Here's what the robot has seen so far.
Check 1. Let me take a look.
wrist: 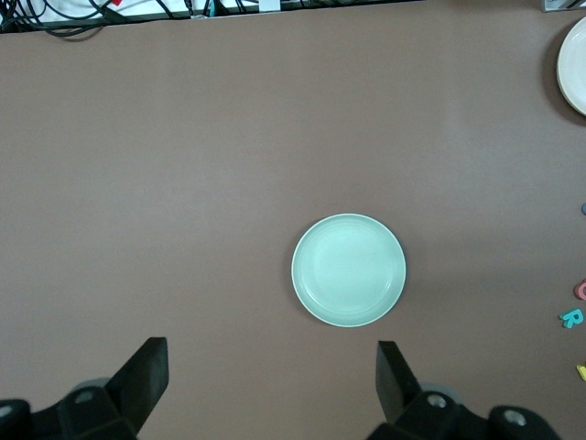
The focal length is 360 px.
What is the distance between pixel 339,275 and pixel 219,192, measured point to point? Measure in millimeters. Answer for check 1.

~265 mm

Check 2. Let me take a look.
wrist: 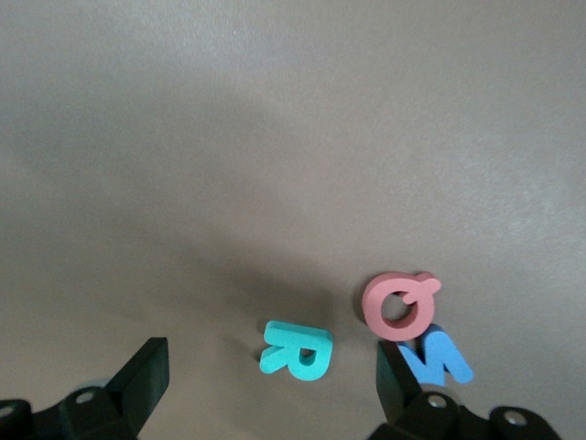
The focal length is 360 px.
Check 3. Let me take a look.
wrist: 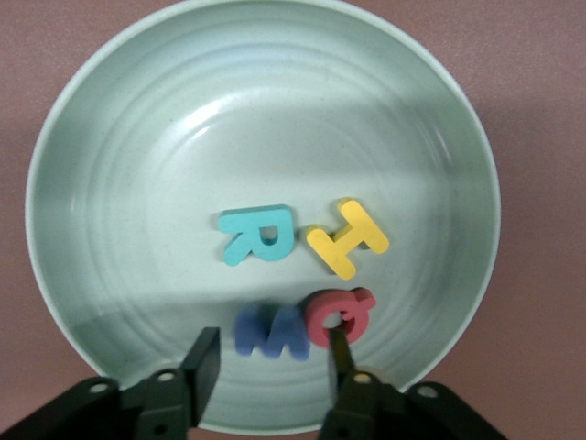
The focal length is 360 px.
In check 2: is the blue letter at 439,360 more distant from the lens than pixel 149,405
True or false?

True.

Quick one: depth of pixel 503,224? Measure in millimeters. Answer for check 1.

Approximately 642 mm.

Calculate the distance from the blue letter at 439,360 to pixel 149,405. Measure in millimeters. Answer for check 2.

roughly 129 mm

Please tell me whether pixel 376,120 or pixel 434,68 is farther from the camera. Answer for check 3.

Farther: pixel 376,120

